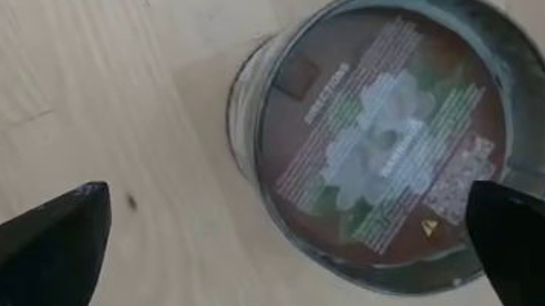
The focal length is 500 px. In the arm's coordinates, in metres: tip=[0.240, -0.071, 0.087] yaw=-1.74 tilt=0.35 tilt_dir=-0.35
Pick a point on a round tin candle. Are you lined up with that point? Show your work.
Round tin candle: at (404, 136)
Where the gripper would land: (278, 192)
Offset right in the picture ≈ 0.034 m
Offset up in the picture ≈ 0.014 m
Picture right, in the arm's axes = (cos(yaw), sin(yaw)) = (cos(-1.74), sin(-1.74)) = (-0.168, -0.986)
Picture up, in the arm's axes = (-sin(yaw), cos(yaw)) = (0.986, -0.168)
Move = offset right × picture right + offset up × picture up = 0.034 × (-0.168, -0.986) + 0.014 × (0.986, -0.168) = (0.008, -0.036) m
Goal = tip + move = (0.240, -0.071) + (0.008, -0.036) = (0.248, -0.107) m
Length of the move = √(0.008² + (-0.036)²) = 0.037 m
Lined up (within 0.02 m)? 0.037 ≥ 0.02, so no
